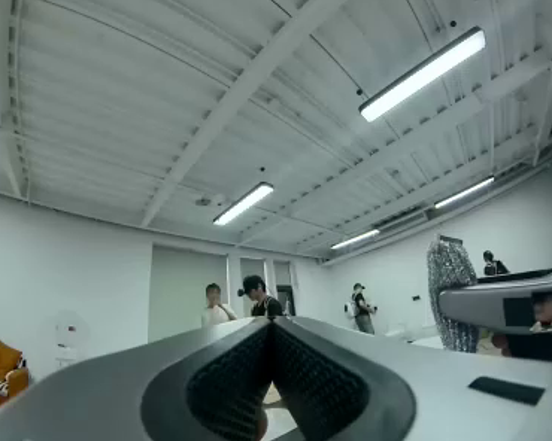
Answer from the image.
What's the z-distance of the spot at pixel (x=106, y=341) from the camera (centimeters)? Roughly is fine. 242 centimeters
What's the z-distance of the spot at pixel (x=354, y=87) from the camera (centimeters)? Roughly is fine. 172 centimeters
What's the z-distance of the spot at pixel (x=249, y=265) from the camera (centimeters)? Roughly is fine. 475 centimeters
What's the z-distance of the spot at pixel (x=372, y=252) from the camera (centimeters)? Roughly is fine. 516 centimeters
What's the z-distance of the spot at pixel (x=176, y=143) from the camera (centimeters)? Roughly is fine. 208 centimeters
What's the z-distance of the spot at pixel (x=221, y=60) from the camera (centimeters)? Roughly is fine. 138 centimeters
